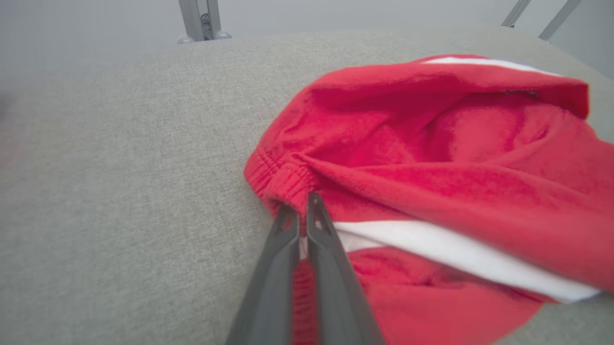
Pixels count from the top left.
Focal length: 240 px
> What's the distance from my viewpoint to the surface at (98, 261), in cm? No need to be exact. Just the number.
10
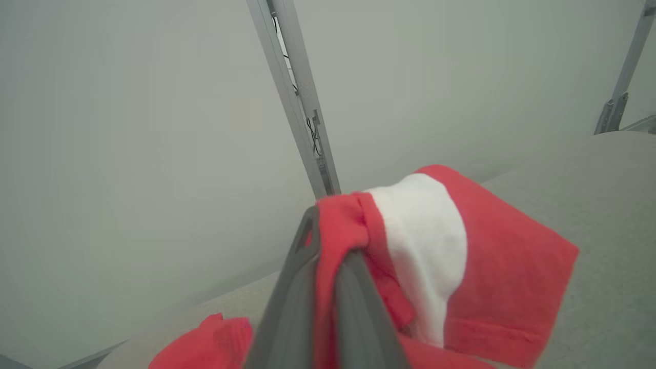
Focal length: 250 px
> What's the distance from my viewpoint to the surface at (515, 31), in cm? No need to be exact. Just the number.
54
